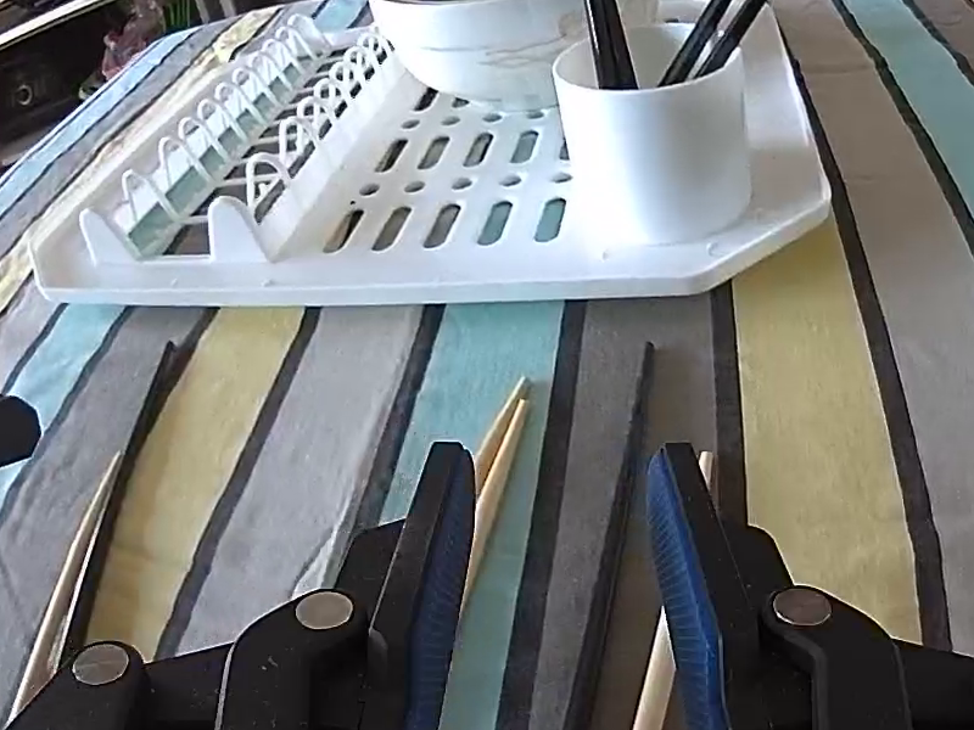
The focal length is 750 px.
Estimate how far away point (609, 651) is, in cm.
16.7
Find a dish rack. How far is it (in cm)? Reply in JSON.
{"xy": [313, 173], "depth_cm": 33.8}
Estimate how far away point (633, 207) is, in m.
0.261
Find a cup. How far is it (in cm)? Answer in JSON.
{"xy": [658, 157], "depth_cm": 24.5}
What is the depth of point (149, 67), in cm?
60.1
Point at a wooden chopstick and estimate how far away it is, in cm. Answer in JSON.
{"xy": [496, 453], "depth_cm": 21.7}
